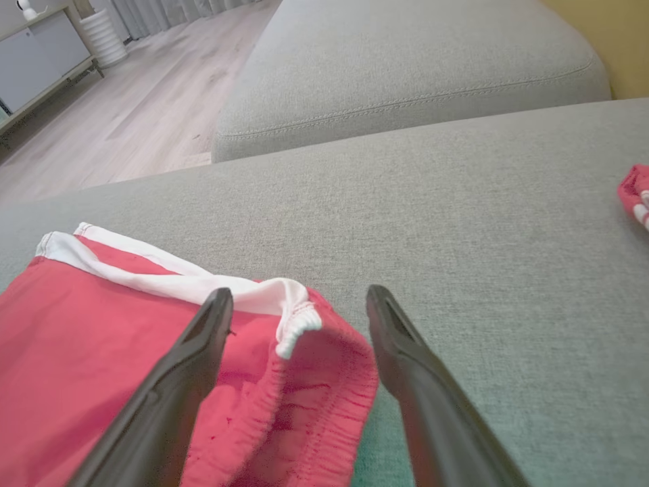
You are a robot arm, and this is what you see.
Is pixel (x=421, y=228) further back in the scene than pixel (x=210, y=41)? Format: JSON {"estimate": false}
Quick one: depth of pixel (x=562, y=320), in centimeters? Round it. Format: JSON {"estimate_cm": 16}
What's the 3D distance pixel (x=210, y=41) to pixel (x=118, y=165), in centimeters? Round it. Format: JSON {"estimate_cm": 158}
How far does pixel (x=355, y=415) lie from the point of view of this shot, in centimeters? Round it. Format: JSON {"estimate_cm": 12}
Measure pixel (x=17, y=161) to pixel (x=562, y=320), straight line. (in centimeters) Round it. Format: JSON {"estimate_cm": 240}
Of pixel (x=17, y=161) and pixel (x=418, y=258), which lies nearer to the camera? Format: JSON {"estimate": "pixel (x=418, y=258)"}
Using depth, how far is pixel (x=421, y=228) from pixel (x=355, y=415), in centimeters? Round it. Format: JSON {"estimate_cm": 13}
Tell me the distance from the camera to pixel (x=118, y=165). (in centimeters) Round it. Format: JSON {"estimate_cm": 133}
